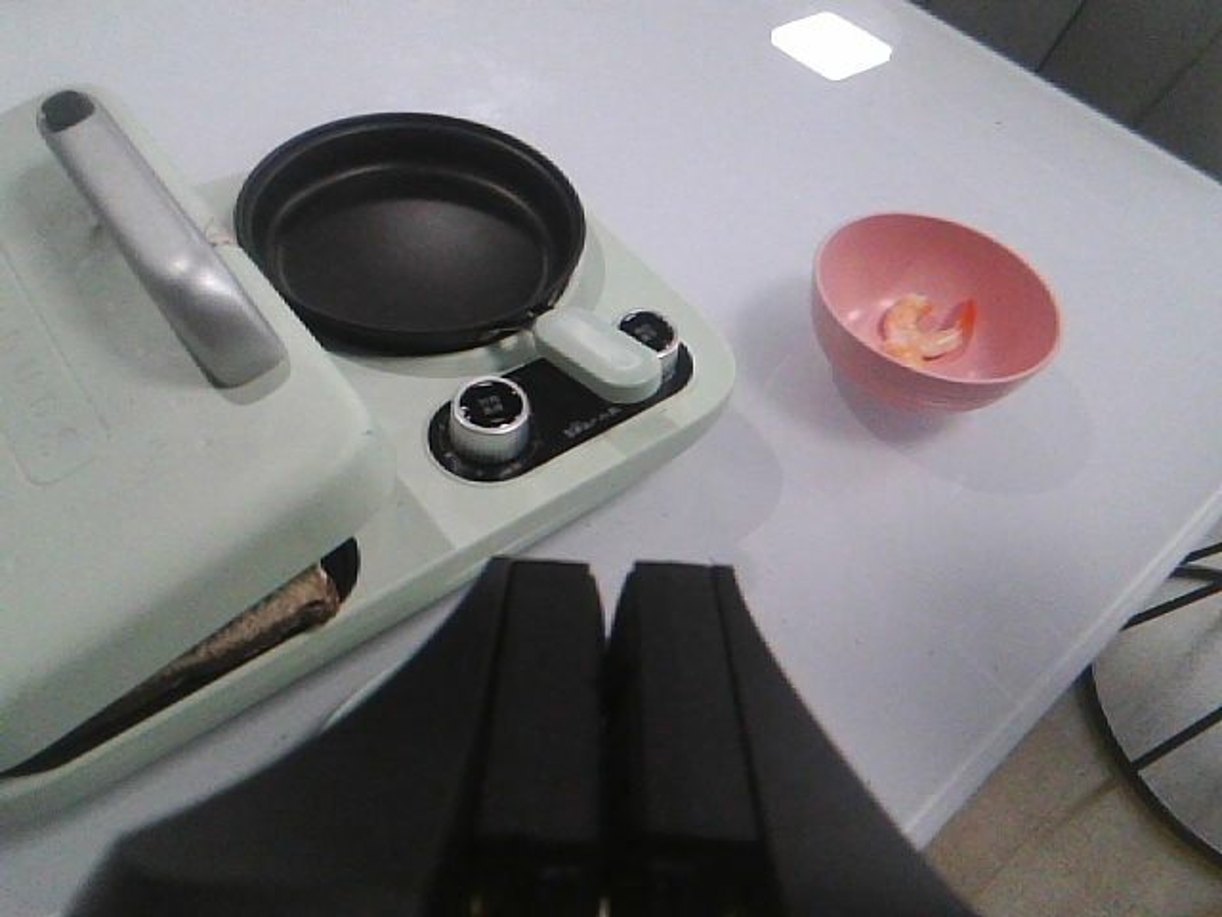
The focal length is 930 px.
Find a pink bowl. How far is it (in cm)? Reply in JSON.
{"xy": [875, 258], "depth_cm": 55.8}
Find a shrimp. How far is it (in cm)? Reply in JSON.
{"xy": [909, 339], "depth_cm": 54.8}
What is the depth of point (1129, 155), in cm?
75.3
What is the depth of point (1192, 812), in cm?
125.7
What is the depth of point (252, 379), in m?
0.304
